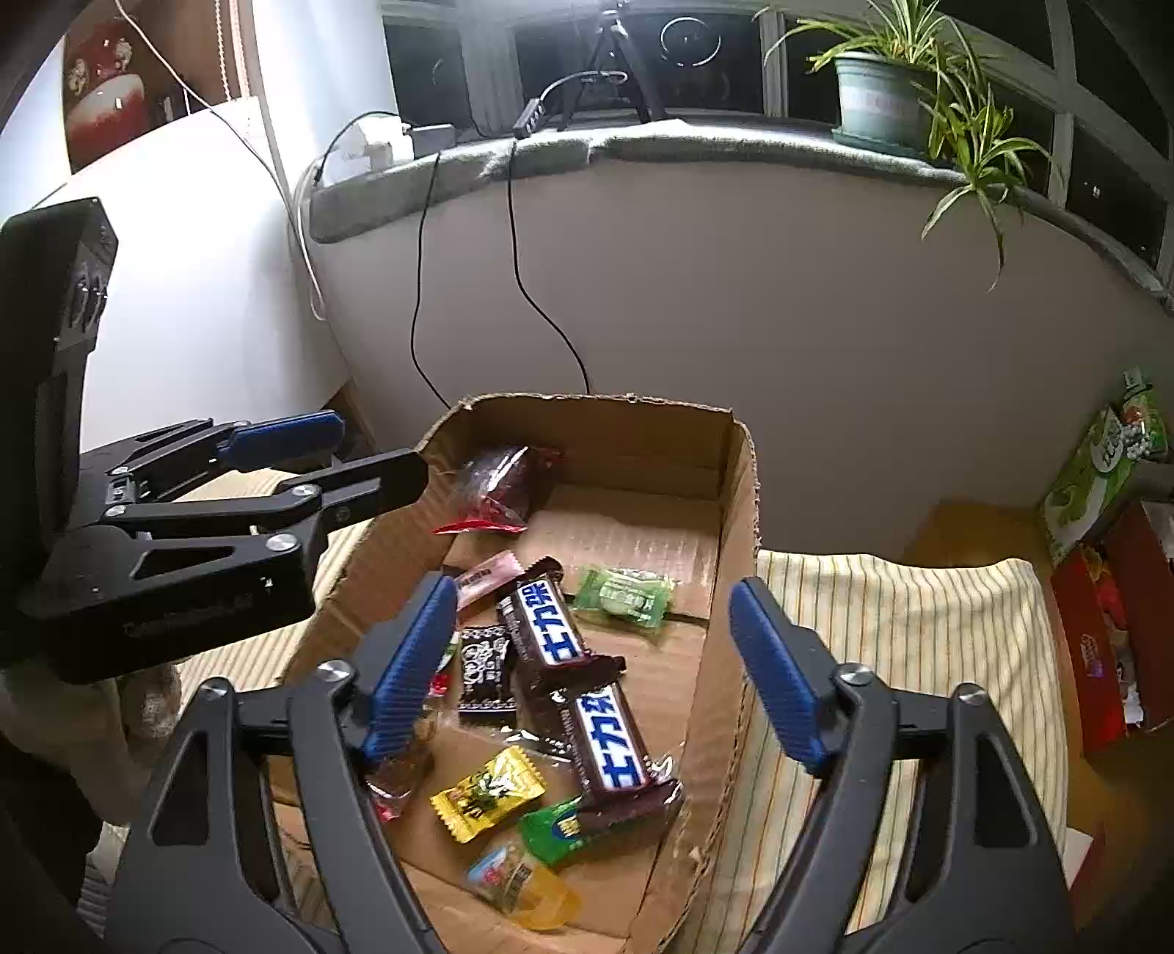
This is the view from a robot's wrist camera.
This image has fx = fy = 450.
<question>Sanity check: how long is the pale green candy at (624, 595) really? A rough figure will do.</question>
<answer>That's around 46mm.</answer>
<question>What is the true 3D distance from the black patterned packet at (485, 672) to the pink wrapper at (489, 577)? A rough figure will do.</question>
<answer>Approximately 56mm.</answer>
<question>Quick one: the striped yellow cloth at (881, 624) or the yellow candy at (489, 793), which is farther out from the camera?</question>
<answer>The striped yellow cloth is farther.</answer>
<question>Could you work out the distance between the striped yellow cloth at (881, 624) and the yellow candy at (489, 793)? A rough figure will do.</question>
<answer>About 205mm.</answer>
